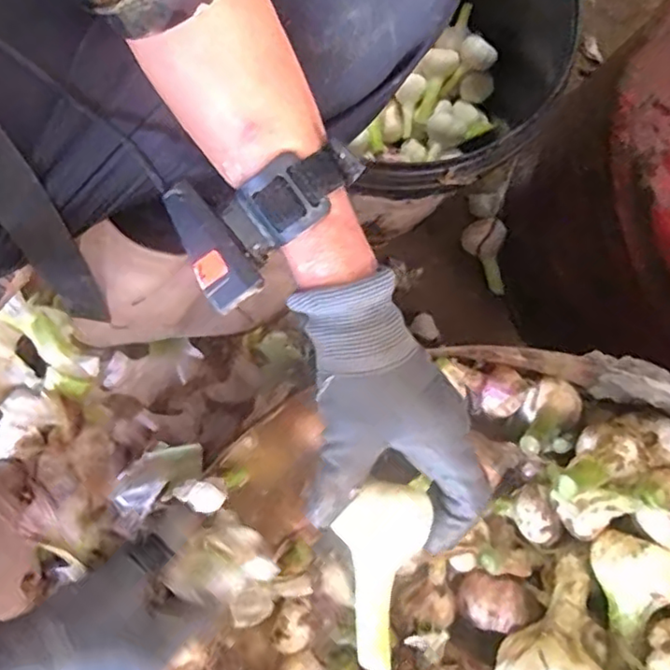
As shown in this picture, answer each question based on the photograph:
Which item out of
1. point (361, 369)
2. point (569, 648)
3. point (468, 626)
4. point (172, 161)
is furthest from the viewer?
point (468, 626)

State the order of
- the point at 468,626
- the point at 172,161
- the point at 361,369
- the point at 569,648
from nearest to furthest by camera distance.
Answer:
the point at 361,369 → the point at 172,161 → the point at 569,648 → the point at 468,626

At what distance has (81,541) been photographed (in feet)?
1.728

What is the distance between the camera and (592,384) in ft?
1.853

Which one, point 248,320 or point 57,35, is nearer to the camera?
point 57,35

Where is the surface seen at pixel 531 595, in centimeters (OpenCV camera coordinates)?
(15.7, 21.0, 55.1)

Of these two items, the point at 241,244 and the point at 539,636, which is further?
the point at 539,636

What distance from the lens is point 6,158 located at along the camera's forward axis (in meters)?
0.317

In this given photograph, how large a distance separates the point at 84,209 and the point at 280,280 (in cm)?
22.5

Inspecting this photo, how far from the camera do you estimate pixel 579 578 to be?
0.529 m

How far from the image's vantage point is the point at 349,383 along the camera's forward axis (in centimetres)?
30.0

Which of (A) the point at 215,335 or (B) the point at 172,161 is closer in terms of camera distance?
(B) the point at 172,161

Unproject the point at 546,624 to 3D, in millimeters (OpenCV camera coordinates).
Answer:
(157, 216, 513)

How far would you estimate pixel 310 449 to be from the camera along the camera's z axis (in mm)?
574

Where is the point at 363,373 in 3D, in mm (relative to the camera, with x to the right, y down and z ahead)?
(12, 17, 299)

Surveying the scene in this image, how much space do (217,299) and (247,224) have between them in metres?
0.041

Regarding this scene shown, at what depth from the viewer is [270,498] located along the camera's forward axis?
568 millimetres

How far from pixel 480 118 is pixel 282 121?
583 mm

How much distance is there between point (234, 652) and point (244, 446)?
169 mm

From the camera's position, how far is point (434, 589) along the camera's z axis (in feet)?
1.833

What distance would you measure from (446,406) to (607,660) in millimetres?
334

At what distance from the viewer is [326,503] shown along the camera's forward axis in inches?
12.23

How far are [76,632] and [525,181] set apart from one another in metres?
0.816
